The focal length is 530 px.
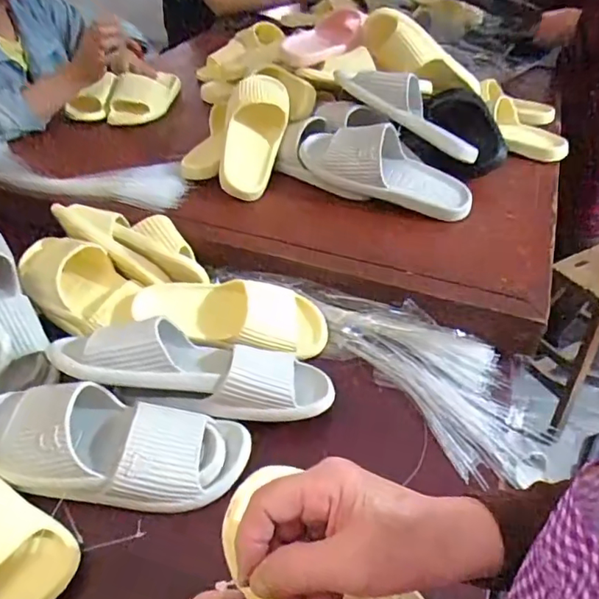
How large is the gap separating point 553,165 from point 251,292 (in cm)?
61.0

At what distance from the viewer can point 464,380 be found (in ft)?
2.199

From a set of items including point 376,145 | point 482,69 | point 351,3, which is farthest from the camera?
point 351,3

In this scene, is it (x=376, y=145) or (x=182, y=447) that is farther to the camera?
(x=376, y=145)

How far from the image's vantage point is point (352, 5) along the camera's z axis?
1.550 meters

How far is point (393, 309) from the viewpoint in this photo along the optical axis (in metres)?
0.715

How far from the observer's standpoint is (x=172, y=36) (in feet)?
6.785

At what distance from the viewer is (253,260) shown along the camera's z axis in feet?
2.453

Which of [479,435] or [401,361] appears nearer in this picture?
[479,435]

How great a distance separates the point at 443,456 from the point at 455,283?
0.230 metres

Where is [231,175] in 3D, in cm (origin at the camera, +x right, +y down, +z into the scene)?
(-10.7, -19.4, 82.7)

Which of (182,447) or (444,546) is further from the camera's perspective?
(182,447)

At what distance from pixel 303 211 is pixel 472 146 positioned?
0.310m

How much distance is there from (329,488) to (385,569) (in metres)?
0.045

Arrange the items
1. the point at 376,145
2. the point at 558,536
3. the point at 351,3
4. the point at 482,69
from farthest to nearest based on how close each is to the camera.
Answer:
1. the point at 351,3
2. the point at 482,69
3. the point at 376,145
4. the point at 558,536

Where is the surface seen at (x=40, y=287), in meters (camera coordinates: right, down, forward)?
(-0.357, -0.017, 0.726)

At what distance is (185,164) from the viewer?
877 millimetres

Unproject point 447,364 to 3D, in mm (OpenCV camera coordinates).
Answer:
(191, 84, 684)

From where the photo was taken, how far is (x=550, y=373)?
152.4 cm

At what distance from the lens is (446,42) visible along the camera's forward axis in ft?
4.175

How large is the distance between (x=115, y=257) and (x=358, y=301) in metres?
0.343

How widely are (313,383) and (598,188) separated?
1.014 meters

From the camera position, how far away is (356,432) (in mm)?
617
